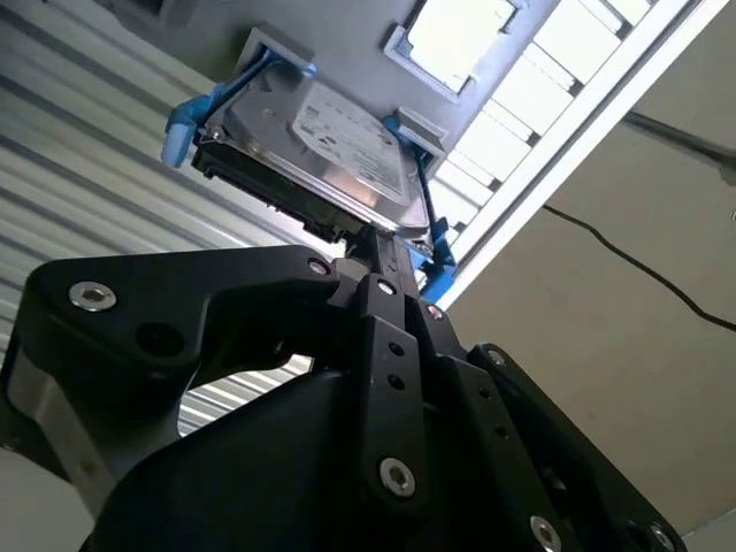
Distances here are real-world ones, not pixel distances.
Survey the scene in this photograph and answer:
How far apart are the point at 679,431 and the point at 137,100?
82.67 inches

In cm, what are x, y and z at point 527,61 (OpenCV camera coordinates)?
(10.0, -13.2, 28.2)

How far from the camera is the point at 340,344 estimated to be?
4.31 inches

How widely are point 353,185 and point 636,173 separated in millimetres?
1191

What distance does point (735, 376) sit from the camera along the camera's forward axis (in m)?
1.567

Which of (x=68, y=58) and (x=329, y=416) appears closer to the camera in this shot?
(x=329, y=416)

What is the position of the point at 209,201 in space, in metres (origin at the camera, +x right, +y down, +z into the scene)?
(-0.114, -0.052, 0.331)

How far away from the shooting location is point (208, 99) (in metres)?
0.164

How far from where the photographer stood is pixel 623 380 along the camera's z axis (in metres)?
1.557

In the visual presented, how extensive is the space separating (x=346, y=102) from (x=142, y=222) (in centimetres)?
18.4

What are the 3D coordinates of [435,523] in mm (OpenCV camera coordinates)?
(10, 38, 68)

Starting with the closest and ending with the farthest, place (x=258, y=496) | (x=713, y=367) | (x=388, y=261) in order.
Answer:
(x=258, y=496) → (x=388, y=261) → (x=713, y=367)

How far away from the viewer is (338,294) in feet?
0.381

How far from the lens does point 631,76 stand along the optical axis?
28.4cm

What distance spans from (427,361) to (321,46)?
228 millimetres

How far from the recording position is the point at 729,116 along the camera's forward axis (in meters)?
1.032

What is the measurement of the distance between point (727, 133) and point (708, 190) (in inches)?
6.12

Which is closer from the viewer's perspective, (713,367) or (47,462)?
(47,462)

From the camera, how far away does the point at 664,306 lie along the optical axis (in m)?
1.372

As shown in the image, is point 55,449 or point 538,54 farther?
point 538,54

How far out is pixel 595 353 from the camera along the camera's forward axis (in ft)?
4.855

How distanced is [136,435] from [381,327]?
0.166ft

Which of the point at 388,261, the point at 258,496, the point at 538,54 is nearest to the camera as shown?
the point at 258,496
